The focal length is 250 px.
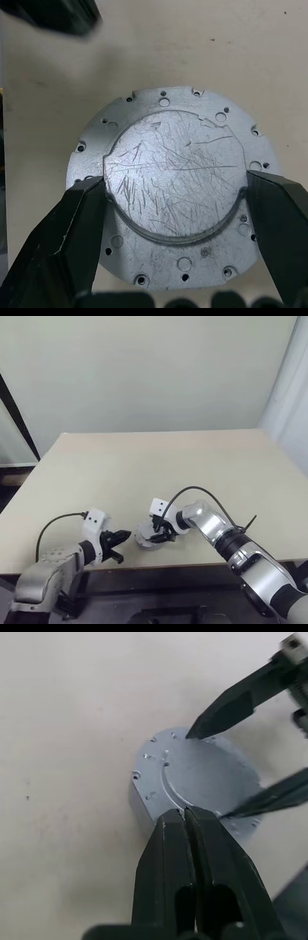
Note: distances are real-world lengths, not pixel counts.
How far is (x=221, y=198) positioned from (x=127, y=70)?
4.11 inches

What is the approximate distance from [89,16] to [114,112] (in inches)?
1.58

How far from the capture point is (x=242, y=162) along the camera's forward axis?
0.330ft

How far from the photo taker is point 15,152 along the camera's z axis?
13.8 cm

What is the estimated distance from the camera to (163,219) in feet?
0.30

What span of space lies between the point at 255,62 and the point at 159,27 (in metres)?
0.07

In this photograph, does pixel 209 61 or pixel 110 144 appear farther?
pixel 209 61

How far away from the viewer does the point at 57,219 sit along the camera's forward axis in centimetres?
6.6

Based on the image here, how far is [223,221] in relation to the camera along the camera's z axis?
0.301 feet

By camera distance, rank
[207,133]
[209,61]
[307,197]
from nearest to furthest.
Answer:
[307,197], [207,133], [209,61]

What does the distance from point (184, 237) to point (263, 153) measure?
0.158 feet

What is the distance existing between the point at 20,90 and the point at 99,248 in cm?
11.4

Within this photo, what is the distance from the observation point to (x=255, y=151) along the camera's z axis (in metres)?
0.11

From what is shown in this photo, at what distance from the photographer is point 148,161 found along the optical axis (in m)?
0.10

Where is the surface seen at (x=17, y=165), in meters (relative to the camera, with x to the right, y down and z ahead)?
(-0.074, 0.006, 0.135)

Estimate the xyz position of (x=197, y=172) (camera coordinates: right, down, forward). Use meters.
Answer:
(0.016, 0.007, 0.098)

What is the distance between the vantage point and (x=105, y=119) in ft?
0.37

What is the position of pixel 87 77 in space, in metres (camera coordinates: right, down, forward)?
(-0.042, -0.048, 0.156)

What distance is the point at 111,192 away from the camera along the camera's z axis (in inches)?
3.76

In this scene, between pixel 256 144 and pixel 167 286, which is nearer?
pixel 167 286

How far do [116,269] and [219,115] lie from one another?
0.07 m

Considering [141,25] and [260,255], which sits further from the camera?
[141,25]

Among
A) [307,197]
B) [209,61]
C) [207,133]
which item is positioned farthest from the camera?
[209,61]
